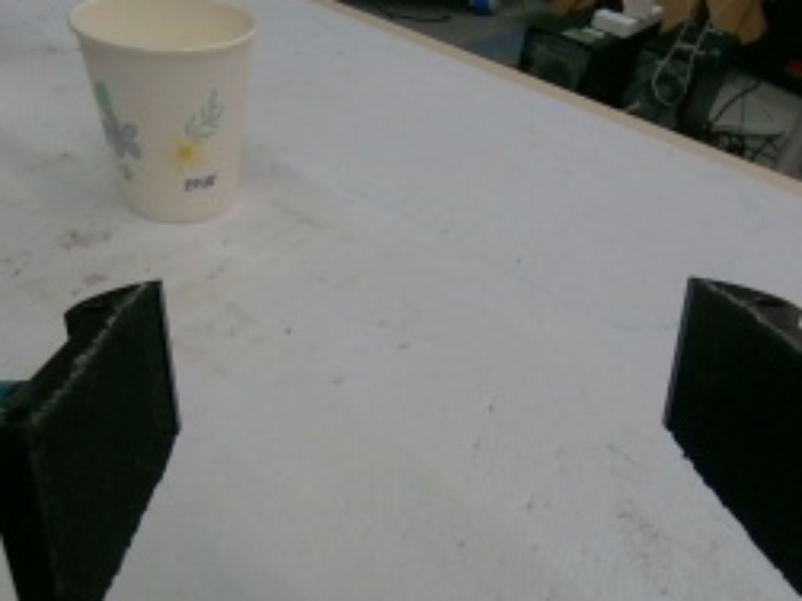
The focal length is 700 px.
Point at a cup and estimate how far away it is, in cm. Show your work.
Location: (170, 164)
Opposite edges: (98, 99), (244, 114)
Apparent size = sqrt((244 - 98)**2 + (114 - 99)**2) = 147 px
Physical size ~ 5.9 cm
Distance from the camera = focal length * physical size / apparent size = 700 * 5.9 / 147 = 28.1 cm
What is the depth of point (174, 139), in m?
0.285
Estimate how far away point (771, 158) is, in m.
1.896
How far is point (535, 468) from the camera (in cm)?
23.2
